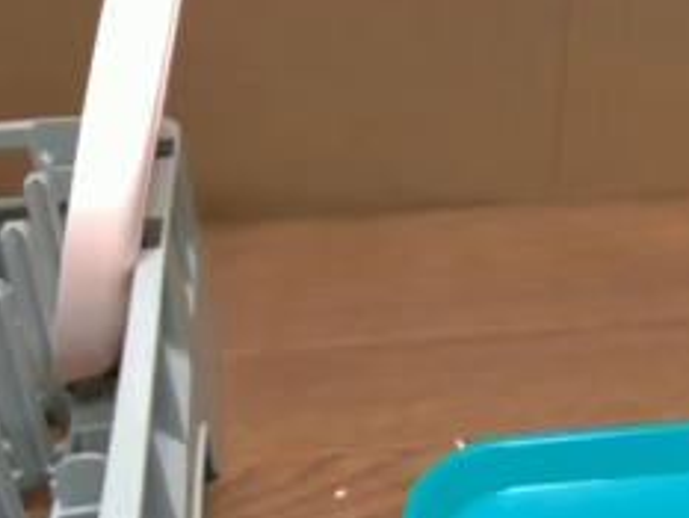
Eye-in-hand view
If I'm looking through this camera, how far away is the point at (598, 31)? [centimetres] 58.3
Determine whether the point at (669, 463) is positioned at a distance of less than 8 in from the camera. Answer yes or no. no
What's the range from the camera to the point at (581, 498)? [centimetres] 36.2
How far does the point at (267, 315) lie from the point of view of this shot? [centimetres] 51.8
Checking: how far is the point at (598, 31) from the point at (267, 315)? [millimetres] 267
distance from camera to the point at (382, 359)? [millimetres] 470
